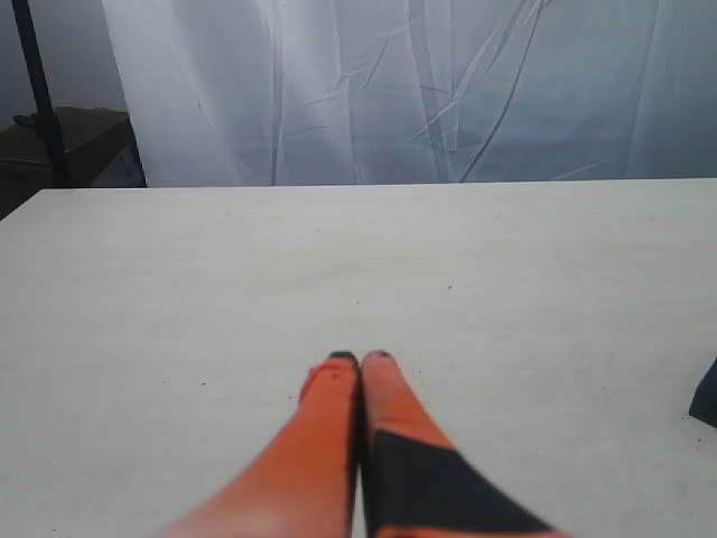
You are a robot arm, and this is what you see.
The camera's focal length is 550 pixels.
(1) What's the distance to the dark stand @ (x=39, y=101) from the camera position in millimetres? Roughly is fine. Tell me briefly.
Solution: Around 760 mm.
(2) Tell me if the surface at (x=50, y=351) is beyond 600 mm from the camera. Return a boolean.
Solution: false
